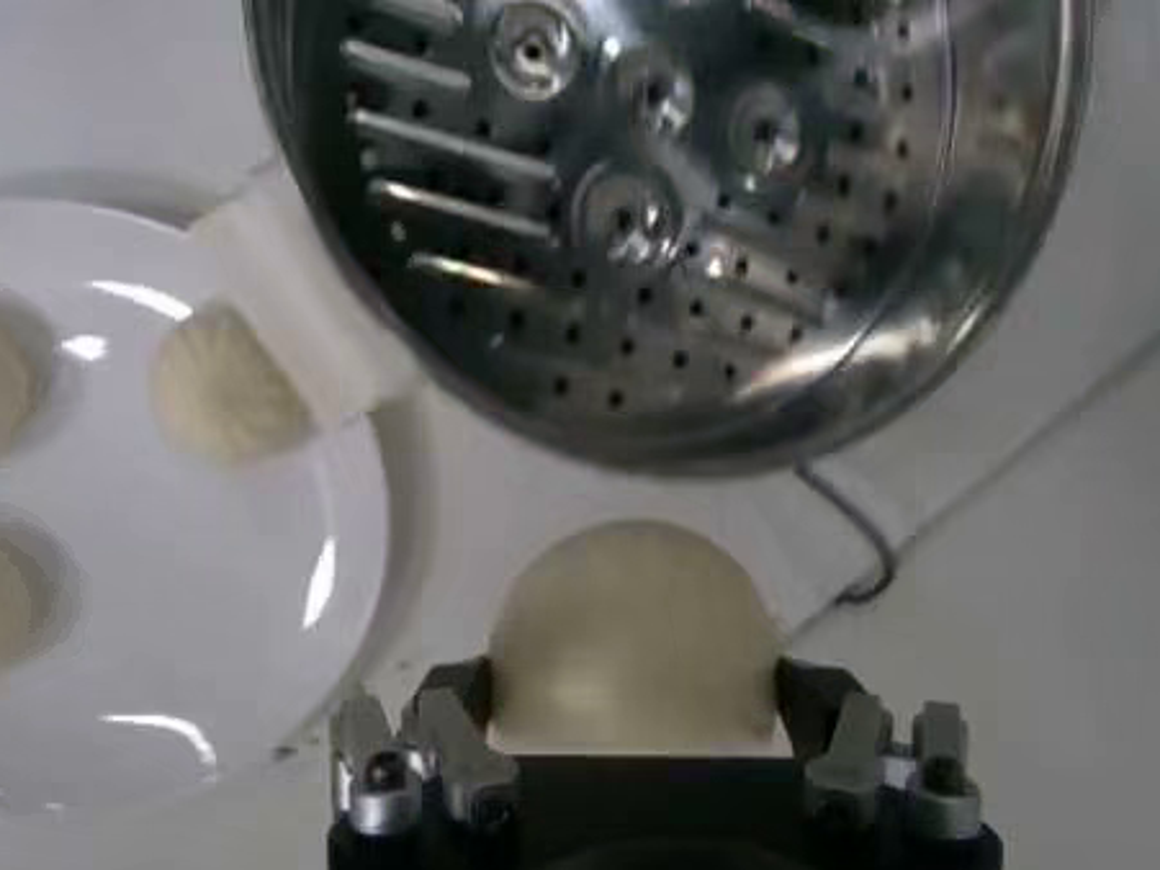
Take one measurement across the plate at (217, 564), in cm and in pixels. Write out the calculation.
Physical size ≈ 33.2 cm
Opposite edges: (75, 207), (75, 806)
Size in pixels = 806 - 207 = 599 px
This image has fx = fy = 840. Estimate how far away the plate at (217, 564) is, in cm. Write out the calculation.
Distance = focal length · physical size / size in pixels = 840 · 33.2 / 599 = 46.6 cm
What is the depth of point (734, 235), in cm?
35.4
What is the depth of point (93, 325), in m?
0.435
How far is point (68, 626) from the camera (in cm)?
46.4
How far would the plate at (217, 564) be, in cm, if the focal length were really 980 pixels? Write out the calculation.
Distance = focal length · physical size / size in pixels = 980 · 33.2 / 599 = 54.3 cm
